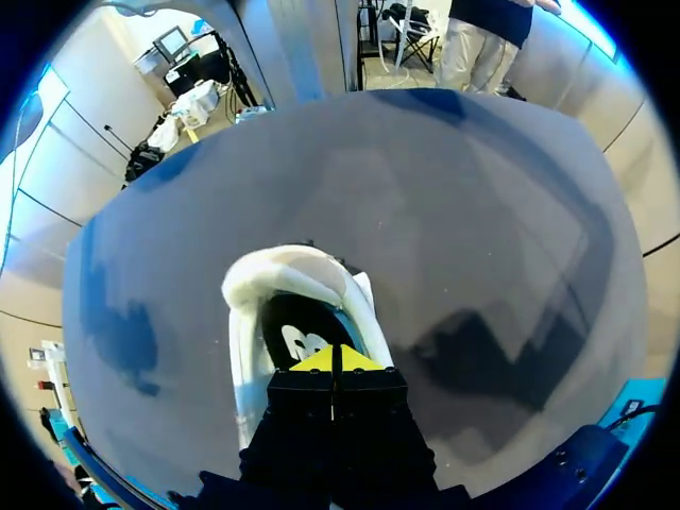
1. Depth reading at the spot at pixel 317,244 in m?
It's about 0.210 m away.
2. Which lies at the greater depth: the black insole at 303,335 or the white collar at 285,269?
Probably the black insole.
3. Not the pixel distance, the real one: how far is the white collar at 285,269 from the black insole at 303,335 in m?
0.047 m
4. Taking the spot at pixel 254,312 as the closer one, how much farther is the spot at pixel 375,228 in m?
by 0.099 m
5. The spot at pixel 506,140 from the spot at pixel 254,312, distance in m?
About 0.374 m, straight-line.
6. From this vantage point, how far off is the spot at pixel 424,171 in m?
I'd estimate 0.221 m.
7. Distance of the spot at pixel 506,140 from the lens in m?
It's about 0.226 m away.
